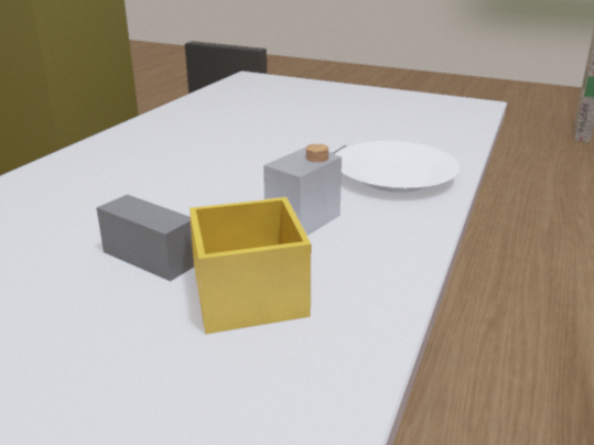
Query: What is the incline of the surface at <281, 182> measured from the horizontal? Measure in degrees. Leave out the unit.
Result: 90
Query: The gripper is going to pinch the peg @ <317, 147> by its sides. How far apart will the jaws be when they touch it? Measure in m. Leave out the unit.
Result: 0.025
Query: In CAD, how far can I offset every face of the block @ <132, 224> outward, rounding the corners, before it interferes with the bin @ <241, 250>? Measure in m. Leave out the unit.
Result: 0.011
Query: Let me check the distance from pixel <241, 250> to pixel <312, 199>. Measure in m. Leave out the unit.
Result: 0.173
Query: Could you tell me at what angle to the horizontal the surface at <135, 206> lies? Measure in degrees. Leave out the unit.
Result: 0
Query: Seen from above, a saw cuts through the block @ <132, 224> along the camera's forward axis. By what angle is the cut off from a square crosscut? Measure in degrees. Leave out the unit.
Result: 35
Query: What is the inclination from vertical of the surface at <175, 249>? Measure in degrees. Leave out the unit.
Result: 0
